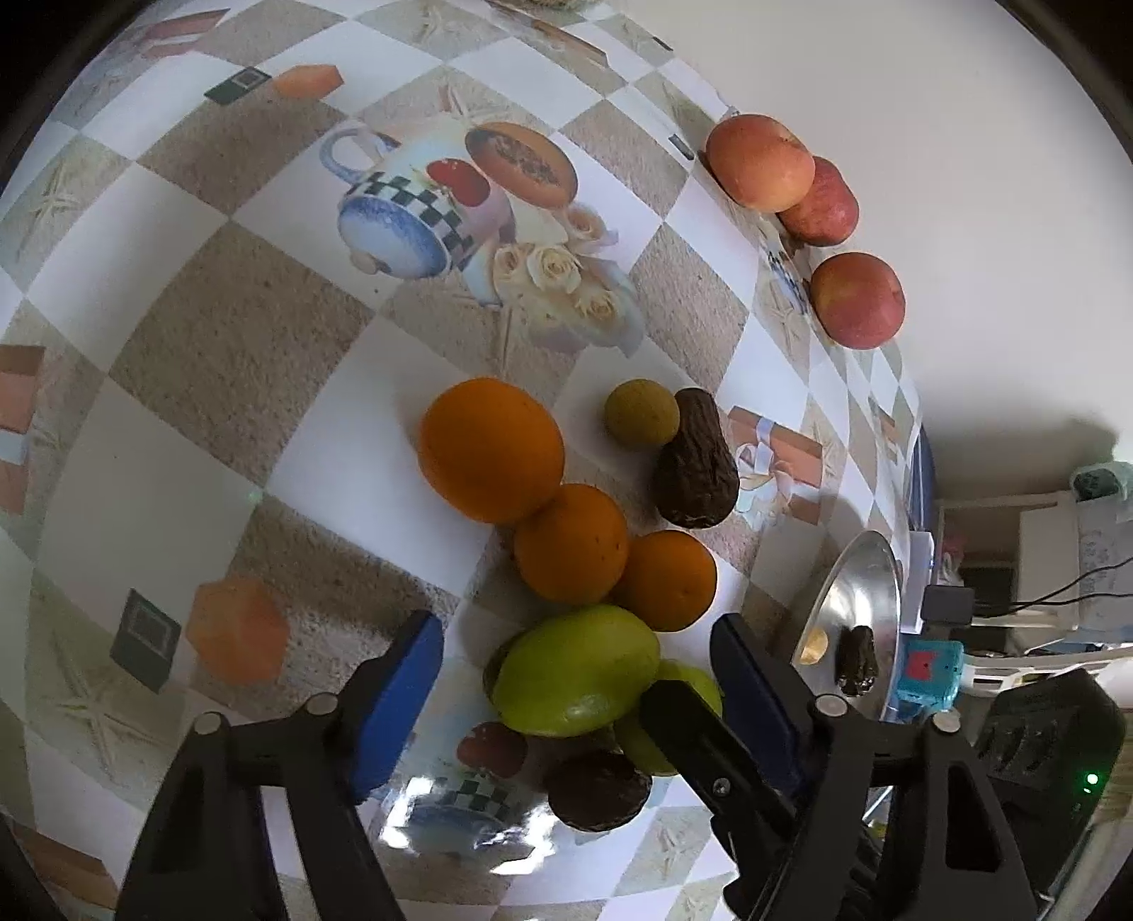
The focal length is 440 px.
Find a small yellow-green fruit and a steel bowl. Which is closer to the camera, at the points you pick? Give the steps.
Small yellow-green fruit: pixel (643, 414), depth ≈ 14.1 cm
Steel bowl: pixel (859, 593), depth ≈ 27.5 cm
Comparison: 14.1 < 27.5
Closer to the camera: small yellow-green fruit
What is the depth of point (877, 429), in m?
0.328
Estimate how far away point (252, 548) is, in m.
0.091
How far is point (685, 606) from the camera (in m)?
0.137
